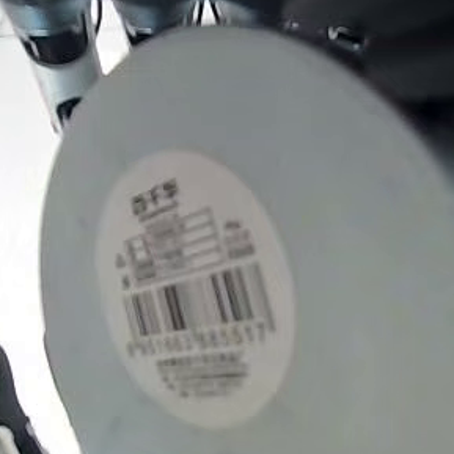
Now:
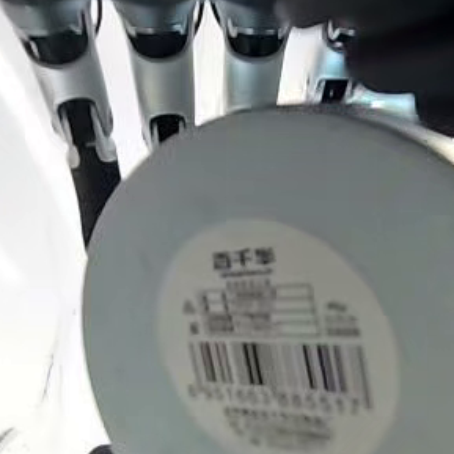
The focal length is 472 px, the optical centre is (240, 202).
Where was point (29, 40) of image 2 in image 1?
on the gripper
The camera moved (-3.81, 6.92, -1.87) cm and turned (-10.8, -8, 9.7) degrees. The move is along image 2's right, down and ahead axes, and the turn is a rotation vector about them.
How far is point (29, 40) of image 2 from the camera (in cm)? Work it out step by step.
Same point in image 1: it moves with the camera, so can't triangulate
Depth by eye ≈ 10.7 cm
